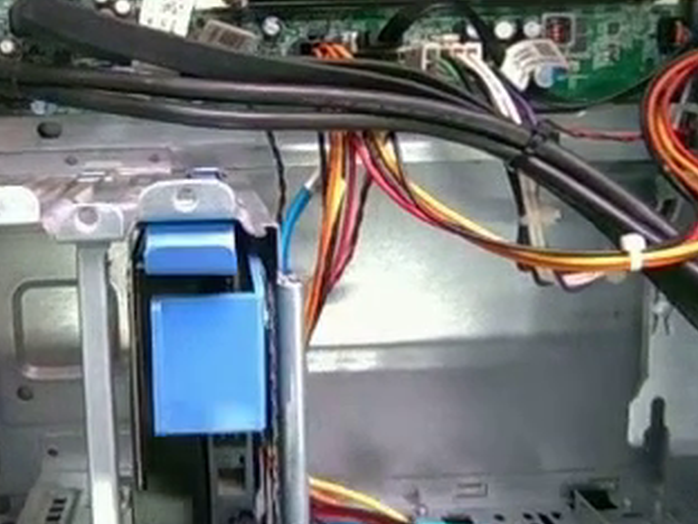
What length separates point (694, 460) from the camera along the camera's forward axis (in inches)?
12.93

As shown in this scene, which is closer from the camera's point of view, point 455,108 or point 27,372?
point 455,108

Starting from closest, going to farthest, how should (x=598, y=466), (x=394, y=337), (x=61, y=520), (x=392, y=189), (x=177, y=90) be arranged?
1. (x=177, y=90)
2. (x=392, y=189)
3. (x=61, y=520)
4. (x=394, y=337)
5. (x=598, y=466)

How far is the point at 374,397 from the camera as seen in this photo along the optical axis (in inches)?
13.34

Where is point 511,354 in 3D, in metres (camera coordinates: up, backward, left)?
(-0.034, -0.345, -0.059)

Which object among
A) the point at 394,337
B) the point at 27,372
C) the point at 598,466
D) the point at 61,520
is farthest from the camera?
the point at 598,466

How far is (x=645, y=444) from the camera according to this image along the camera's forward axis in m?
0.294

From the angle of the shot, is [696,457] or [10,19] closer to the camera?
[10,19]

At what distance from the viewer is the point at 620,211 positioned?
24.5cm

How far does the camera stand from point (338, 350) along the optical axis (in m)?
0.334

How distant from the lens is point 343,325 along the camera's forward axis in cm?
33.2

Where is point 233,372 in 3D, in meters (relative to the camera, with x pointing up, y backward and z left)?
(-0.021, -0.165, 0.022)

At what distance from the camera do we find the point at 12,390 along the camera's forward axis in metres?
0.310

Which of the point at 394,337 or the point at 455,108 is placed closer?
the point at 455,108

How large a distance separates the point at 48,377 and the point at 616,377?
21.2 centimetres

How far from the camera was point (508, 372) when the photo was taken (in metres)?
0.346

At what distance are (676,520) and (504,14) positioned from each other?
7.48 inches

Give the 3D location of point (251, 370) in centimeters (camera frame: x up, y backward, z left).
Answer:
(-2.0, -16.6, 1.8)

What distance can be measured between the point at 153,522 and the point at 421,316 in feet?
0.591

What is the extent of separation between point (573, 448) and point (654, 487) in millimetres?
32

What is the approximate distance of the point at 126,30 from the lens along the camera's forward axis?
0.219 meters

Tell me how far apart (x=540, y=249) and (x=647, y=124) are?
0.238 ft

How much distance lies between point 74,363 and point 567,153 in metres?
0.183
